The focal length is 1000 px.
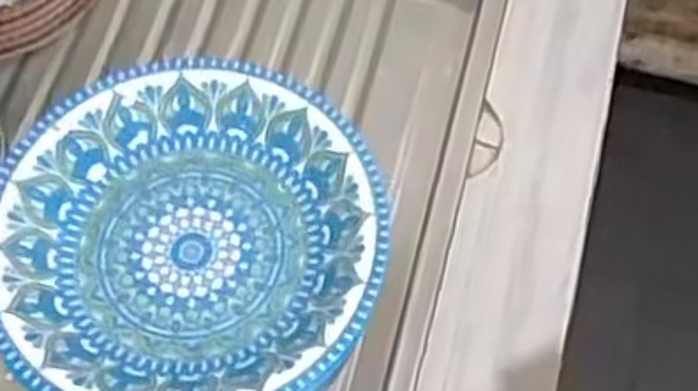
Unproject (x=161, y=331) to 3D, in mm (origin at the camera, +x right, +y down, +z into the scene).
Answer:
(-107, 78, 564)

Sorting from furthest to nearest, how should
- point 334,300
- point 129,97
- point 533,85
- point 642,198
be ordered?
point 642,198, point 533,85, point 129,97, point 334,300

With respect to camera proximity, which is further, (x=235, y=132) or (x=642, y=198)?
(x=642, y=198)

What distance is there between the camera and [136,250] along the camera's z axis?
1.932 ft

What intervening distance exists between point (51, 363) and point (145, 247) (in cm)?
9.2

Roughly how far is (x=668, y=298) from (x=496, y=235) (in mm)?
853

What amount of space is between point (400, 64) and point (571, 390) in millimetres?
794

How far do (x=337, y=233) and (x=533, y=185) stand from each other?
193 millimetres

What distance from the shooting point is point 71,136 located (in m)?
0.600

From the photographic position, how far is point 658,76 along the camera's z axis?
61.10 inches

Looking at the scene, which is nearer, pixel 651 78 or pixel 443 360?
pixel 443 360

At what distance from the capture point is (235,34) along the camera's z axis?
0.819 meters

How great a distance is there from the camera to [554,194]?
2.311 feet

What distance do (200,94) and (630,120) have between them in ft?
3.495

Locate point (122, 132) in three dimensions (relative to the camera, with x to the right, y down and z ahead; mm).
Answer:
(-138, -38, 612)

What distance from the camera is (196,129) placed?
617 mm

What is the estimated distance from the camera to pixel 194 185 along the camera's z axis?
1.991 ft

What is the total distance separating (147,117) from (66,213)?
0.252 ft

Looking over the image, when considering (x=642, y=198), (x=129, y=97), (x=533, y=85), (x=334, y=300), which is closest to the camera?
(x=334, y=300)

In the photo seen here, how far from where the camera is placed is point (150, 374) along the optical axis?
54.5 centimetres

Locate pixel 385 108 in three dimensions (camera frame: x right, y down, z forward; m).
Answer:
(0.028, -0.069, 0.803)

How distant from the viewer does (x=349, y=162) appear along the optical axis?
58.1cm

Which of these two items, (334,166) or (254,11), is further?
(254,11)
